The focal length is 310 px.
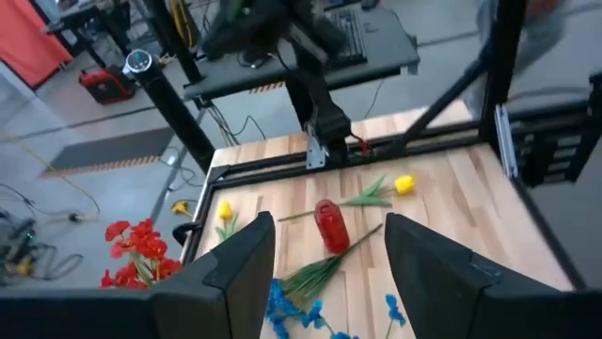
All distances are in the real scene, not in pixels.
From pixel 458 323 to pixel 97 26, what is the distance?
492.4cm

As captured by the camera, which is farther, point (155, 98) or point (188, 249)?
point (155, 98)

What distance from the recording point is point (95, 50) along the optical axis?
378.5 centimetres

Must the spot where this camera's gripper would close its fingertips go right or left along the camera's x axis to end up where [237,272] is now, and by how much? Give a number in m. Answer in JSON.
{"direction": "left", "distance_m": 0.024}

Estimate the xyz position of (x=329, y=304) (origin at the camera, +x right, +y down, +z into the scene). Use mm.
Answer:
(49, 247, 567)

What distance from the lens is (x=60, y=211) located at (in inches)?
96.84

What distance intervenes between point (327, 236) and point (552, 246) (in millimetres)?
395

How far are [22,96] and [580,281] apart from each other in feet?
20.880

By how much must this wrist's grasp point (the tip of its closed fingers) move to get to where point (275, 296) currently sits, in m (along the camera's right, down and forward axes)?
(-0.064, 0.216, 0.467)

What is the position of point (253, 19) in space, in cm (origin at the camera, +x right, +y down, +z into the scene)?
(-4.5, -13.7, 27.2)

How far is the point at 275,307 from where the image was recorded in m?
0.571

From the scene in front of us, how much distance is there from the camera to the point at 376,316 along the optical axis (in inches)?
20.91

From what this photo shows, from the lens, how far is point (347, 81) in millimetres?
973

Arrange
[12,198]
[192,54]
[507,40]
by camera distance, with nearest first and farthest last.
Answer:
[507,40] < [192,54] < [12,198]

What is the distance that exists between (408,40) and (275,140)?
1.840 ft

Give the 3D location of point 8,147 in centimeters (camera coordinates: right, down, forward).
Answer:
(-348.8, -29.5, 357.0)

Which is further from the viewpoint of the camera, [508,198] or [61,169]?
[61,169]

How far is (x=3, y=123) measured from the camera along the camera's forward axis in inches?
162.98

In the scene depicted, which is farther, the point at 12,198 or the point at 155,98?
the point at 12,198

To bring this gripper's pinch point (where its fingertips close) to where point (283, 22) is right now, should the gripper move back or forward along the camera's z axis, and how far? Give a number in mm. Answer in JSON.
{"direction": "forward", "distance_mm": 171}

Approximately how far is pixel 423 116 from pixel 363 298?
408mm

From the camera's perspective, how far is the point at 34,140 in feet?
11.562

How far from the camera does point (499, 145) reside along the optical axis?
2.158ft

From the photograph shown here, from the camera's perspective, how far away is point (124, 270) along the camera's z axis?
1.281 feet

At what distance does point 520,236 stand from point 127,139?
3235mm

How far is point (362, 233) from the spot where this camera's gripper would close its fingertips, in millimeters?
564

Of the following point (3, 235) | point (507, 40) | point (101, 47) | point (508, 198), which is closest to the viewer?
point (507, 40)
